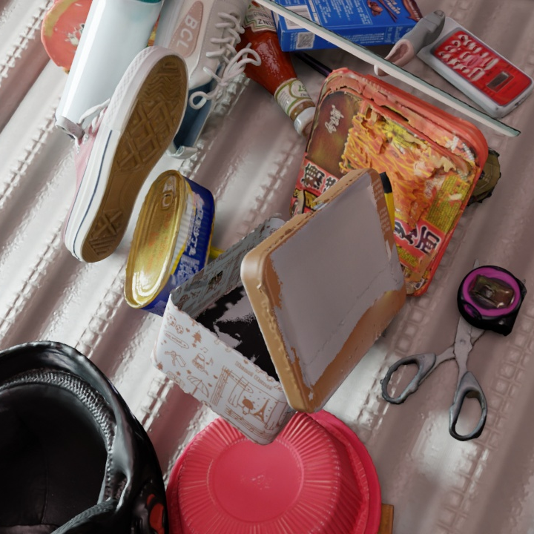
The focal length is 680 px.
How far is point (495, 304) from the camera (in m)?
0.599
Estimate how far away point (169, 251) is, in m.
0.664
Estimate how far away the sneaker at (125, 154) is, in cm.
69.2
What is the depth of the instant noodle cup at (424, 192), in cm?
63.5
